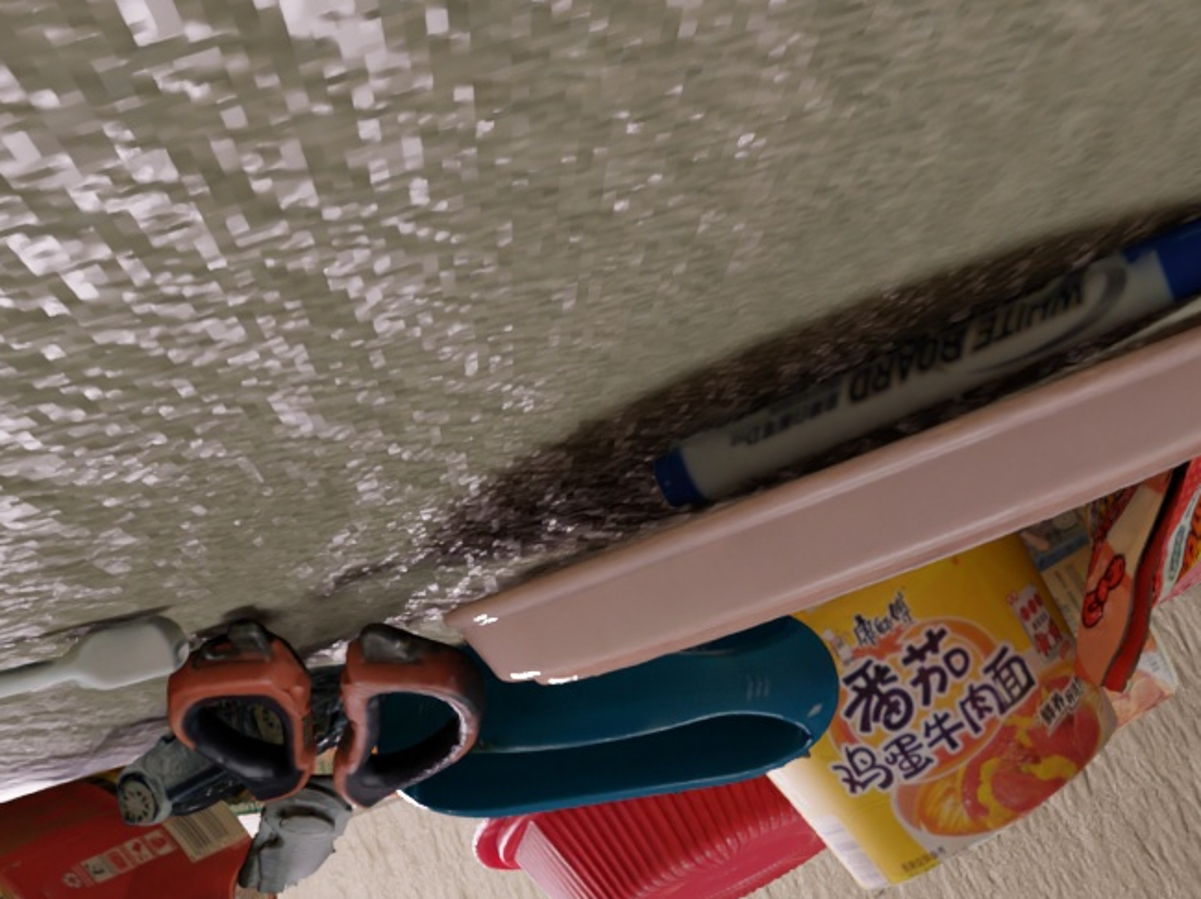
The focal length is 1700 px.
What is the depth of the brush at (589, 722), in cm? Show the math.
Edge pixels: (381, 748), (837, 669)
Physical size across the line of sight ≈ 14.0 cm
Size in pixels = √((837 − 381)² + (748 − 669)²) = 463 px
Distance from the camera = focal length × physical size ÷ size in pixels = 1700 × 14.0 ÷ 463 = 51.4 cm
